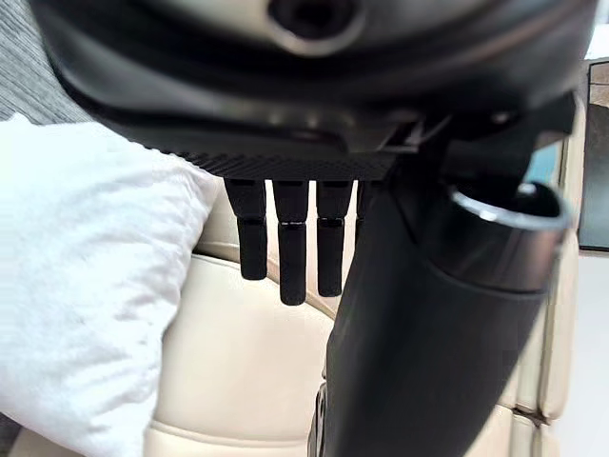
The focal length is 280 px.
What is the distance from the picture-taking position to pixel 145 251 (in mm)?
273

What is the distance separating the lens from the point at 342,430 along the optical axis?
2.69 inches

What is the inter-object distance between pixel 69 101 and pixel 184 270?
0.337 metres

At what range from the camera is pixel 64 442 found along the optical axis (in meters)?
0.223

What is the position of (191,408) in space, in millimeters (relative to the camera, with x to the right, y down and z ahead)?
(-138, 182, 312)

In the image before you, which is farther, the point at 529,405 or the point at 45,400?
the point at 529,405

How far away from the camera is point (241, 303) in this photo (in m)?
0.348

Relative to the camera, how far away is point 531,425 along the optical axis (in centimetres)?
75.6

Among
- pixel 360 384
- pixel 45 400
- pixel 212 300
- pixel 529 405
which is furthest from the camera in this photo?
pixel 529 405

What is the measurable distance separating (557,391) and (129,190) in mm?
1068

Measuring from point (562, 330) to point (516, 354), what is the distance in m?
1.018

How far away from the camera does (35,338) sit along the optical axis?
0.230 meters

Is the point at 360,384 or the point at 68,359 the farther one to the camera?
the point at 68,359

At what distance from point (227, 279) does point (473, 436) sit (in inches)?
13.03

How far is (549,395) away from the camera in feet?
2.505

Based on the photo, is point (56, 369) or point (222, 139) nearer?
point (222, 139)

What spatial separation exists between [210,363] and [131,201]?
195 millimetres

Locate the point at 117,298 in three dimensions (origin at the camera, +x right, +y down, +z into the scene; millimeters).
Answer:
(-175, 48, 248)

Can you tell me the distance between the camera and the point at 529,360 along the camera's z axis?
0.794 m

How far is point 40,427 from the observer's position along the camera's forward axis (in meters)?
0.223

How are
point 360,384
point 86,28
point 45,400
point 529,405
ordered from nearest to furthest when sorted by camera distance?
point 86,28
point 360,384
point 45,400
point 529,405

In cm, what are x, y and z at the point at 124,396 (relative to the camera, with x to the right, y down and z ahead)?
(-16.2, 12.9, 23.7)

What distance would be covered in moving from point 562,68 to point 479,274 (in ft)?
0.111
